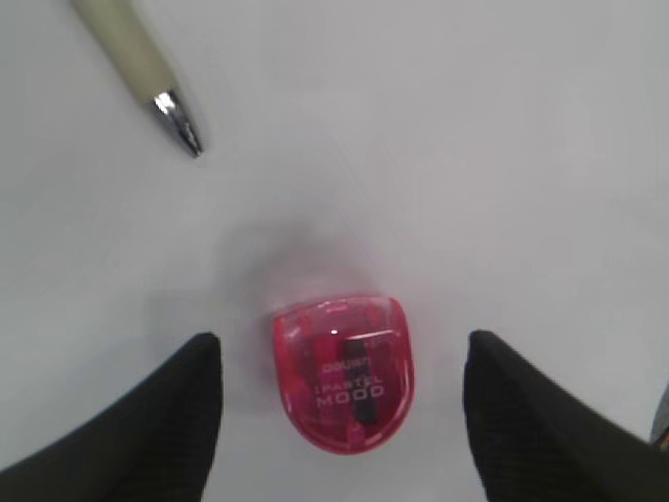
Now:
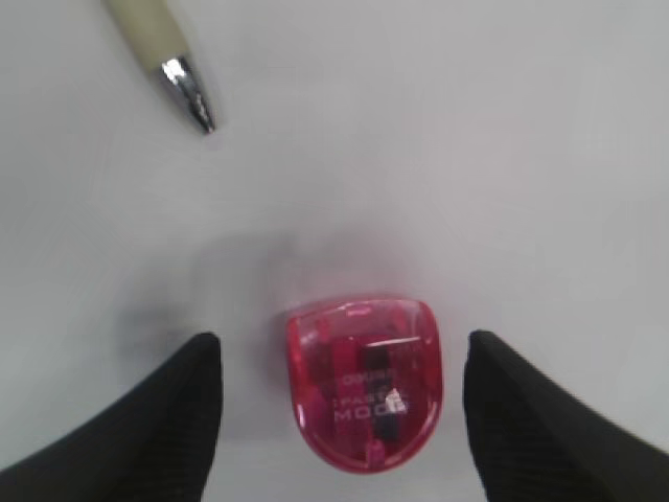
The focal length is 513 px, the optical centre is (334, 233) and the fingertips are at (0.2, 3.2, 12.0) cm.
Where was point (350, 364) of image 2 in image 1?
[330, 355]
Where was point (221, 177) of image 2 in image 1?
[210, 194]
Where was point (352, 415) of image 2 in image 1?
[333, 400]
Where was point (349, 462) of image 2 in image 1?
[332, 443]
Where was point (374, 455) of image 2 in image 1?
[355, 436]
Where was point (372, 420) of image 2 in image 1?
[352, 405]
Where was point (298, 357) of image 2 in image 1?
[283, 350]
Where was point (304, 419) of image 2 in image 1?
[291, 405]
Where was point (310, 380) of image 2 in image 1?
[295, 370]
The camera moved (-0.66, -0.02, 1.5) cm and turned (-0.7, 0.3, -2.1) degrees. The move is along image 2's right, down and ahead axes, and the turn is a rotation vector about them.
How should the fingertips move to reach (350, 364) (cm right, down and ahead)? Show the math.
In image 1: (330, 355)
Lens distortion: small
With the camera's turn undone = (330, 355) rotated by (0.7, -0.3, 2.1) degrees = (323, 348)
Disparity in x = 323 − 350 = -27 px
Pixels from centre = 323 − 334 = -11 px
Depth = (focal length × move right − pixels from centre × move ahead) ÷ disparity = (513 × (-0.66) − (-11) × 1.5) ÷ (-27) = (-338.58 − (-16.5)) ÷ (-27) = -322.08 ÷ (-27) = 11.9 cm
Right of the camera = (x − centre x) × depth ÷ focal length = (350 − 334) × 11.9 ÷ 513 = 0.4 cm
Down from the camera = (y − centre y) × depth ÷ focal length = (364 − 233) × 11.9 ÷ 513 = 3.0 cm
From the fingertips = (right, down, depth) − fingertips = (0.4, 3.0, 11.9) − (0.2, 3.2, 12.0) = (0.2, -0.2, -0.1) cm
Would the fingertips close on that exact spot? yes
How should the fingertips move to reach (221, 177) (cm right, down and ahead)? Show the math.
In image 1: (210, 194)
Lens distortion: small
With the camera's turn undone = (210, 194) rotated by (0.7, -0.3, 2.1) degrees = (209, 183)
Disparity in x = 209 − 221 = -12 px
Pixels from centre = 209 − 334 = -125 px
Depth = (focal length × move right − pixels from centre × move ahead) ÷ disparity = (513 × (-0.66) − (-125) × 1.5) ÷ (-12) = (-338.58 − (-187.5)) ÷ (-12) = -151.08 ÷ (-12) = 12.6 cm
Right of the camera = (x − centre x) × depth ÷ focal length = (221 − 334) × 12.6 ÷ 513 = -2.8 cm
Down from the camera = (y − centre y) × depth ÷ focal length = (177 − 233) × 12.6 ÷ 513 = -1.4 cm
From the fingertips = (right, down, depth) − fingertips = (-2.8, -1.4, 12.6) − (0.2, 3.2, 12.0) = (-3.0, -4.6, 0.6) cm
Would the fingertips close on that exact spot? no
